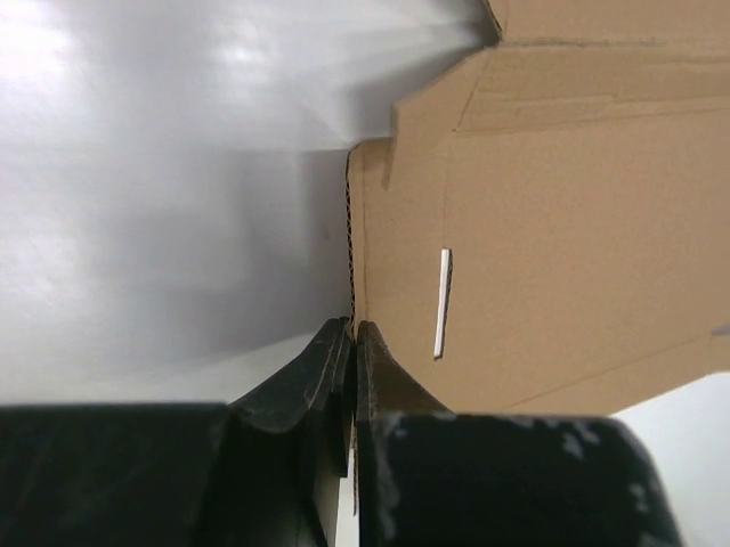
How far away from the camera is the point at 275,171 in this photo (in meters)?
0.12

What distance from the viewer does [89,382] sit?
0.13 metres

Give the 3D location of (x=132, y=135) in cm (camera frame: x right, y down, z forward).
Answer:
(-5.8, -3.5, 10.8)

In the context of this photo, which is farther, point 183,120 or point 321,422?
point 183,120

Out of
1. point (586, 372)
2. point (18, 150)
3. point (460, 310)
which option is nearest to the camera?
point (18, 150)

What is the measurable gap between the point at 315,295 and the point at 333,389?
64 millimetres

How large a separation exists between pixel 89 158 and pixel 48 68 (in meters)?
0.02

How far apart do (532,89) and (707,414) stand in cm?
31.1

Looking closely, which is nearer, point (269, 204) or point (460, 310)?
point (269, 204)

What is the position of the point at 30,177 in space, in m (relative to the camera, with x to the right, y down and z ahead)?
(-0.081, -0.024, 0.105)

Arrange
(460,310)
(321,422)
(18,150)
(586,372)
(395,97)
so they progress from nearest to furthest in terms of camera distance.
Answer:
1. (321,422)
2. (18,150)
3. (395,97)
4. (460,310)
5. (586,372)

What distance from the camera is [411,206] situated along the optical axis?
15.0 cm

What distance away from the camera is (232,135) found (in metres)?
0.12

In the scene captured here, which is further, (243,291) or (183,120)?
(243,291)

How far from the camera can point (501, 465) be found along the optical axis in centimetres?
3.2

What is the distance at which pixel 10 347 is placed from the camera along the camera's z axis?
120mm

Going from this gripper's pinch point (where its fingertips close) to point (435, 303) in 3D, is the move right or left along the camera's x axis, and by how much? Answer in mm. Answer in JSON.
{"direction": "right", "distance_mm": 30}

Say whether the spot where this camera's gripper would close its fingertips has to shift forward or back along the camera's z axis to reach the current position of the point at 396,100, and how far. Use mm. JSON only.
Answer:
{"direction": "back", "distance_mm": 20}

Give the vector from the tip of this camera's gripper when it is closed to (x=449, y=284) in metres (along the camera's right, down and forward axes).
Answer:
(0.035, -0.014, 0.021)

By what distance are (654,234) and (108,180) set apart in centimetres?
21.8

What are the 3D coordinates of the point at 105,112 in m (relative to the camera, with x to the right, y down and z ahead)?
(-0.062, -0.039, 0.104)

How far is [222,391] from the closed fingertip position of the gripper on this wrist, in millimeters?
51

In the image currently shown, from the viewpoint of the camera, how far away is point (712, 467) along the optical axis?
37.9cm

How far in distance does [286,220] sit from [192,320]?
0.139ft

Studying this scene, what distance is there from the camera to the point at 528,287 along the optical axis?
0.618ft

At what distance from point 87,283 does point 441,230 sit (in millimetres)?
111

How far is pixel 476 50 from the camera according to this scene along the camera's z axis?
13.2 cm
